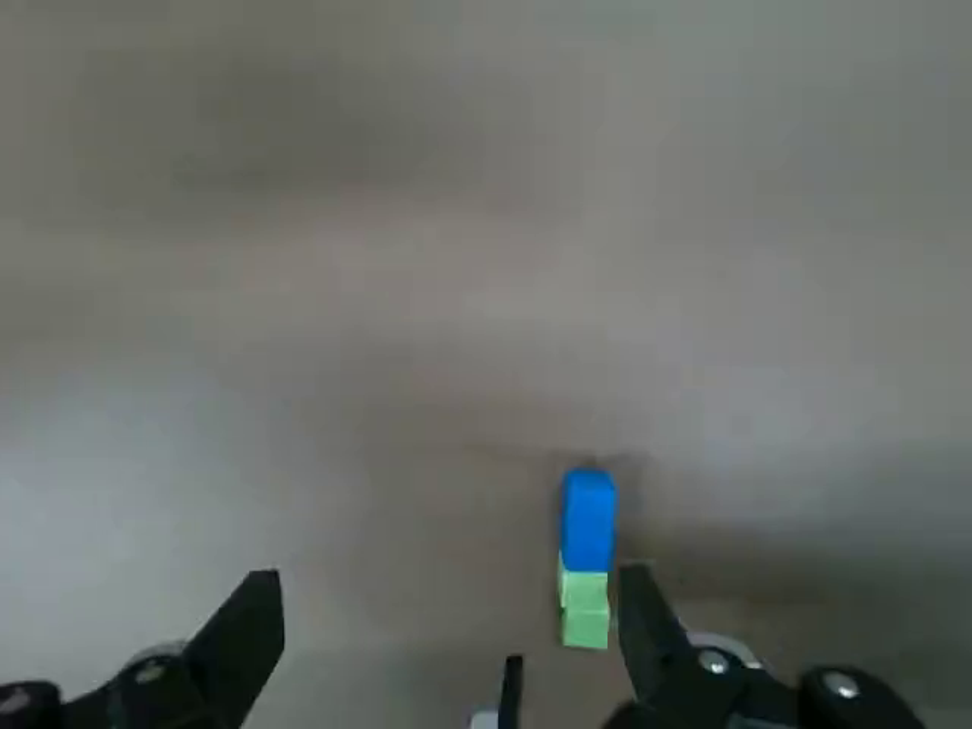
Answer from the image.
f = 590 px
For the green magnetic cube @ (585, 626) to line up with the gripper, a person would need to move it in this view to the left.
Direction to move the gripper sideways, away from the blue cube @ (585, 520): left.
